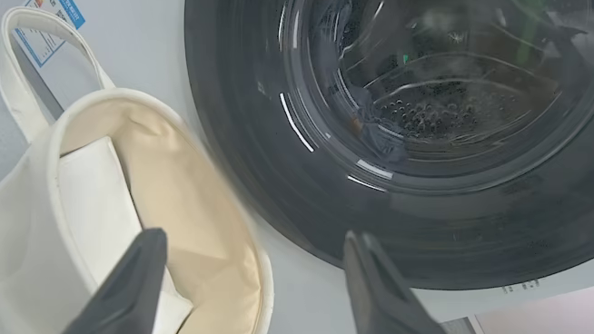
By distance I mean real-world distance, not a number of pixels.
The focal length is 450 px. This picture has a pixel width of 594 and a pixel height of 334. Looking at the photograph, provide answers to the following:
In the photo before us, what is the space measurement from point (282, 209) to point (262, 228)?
0.279ft

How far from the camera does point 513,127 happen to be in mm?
435

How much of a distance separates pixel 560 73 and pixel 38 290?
1.550 feet

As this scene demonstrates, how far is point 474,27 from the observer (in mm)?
426

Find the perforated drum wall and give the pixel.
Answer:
(426, 114)

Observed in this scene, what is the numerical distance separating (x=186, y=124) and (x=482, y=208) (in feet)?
1.058

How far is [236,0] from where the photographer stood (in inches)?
17.01

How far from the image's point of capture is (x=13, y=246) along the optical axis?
1.072 feet

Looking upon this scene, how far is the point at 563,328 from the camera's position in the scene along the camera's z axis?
1.497m

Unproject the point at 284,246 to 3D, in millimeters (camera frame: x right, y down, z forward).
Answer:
(-17, 101, 559)

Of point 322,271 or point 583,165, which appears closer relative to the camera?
point 583,165

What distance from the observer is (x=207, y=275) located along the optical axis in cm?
54.4

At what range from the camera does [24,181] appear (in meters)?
0.306

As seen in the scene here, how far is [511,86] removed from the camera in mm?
430

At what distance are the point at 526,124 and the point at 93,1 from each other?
47.1 centimetres

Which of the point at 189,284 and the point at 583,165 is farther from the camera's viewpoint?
the point at 189,284

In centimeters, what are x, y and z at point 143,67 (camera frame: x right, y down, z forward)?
(-17.9, -11.4, 51.2)
